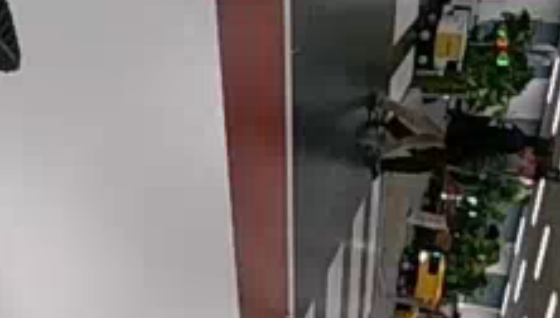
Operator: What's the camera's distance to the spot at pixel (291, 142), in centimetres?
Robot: It's about 350 cm away.
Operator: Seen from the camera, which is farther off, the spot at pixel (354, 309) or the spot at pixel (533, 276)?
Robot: Probably the spot at pixel (533, 276).
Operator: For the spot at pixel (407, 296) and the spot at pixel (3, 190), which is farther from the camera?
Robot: The spot at pixel (407, 296).
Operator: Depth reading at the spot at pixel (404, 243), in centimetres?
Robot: It's 960 cm away.
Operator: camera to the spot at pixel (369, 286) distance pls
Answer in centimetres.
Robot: Its depth is about 698 cm.
